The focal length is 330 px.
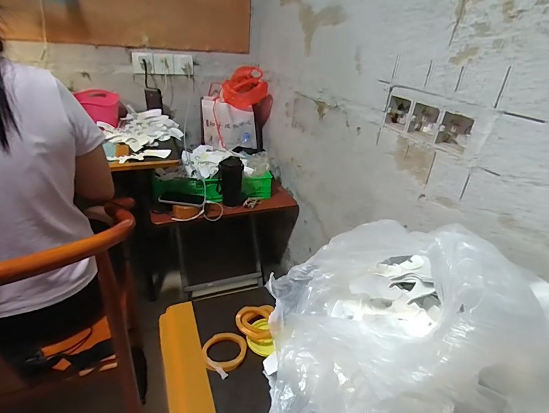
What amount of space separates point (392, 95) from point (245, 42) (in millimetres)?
1000

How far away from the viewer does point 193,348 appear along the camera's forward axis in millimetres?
480

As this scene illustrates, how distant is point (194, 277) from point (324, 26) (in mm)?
1261

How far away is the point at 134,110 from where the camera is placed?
150.5 cm

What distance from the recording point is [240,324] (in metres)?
0.515

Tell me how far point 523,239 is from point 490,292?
0.346 m

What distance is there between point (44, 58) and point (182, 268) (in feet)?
3.446

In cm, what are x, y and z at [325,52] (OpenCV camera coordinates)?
(17.1, -51.4, 110.7)

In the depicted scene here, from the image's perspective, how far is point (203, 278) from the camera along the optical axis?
67.11 inches

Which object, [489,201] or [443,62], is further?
[443,62]

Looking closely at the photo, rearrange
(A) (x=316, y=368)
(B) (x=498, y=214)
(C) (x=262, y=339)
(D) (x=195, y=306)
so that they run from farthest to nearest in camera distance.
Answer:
(B) (x=498, y=214), (D) (x=195, y=306), (C) (x=262, y=339), (A) (x=316, y=368)

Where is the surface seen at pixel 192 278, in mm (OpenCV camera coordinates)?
(-418, 364, 1681)

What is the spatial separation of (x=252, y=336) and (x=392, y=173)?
0.584m

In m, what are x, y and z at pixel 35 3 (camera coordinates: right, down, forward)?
(-0.852, -0.724, 1.179)

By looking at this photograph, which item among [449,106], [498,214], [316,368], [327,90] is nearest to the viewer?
[316,368]

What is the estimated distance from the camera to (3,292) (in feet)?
2.260

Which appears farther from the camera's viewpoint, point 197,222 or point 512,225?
point 197,222

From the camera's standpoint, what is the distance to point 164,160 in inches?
46.14

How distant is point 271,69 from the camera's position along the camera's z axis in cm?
153.7

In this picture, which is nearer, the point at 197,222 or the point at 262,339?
the point at 262,339

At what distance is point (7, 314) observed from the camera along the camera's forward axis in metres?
0.709

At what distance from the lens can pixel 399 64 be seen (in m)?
0.808

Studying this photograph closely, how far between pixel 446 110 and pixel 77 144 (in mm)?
798
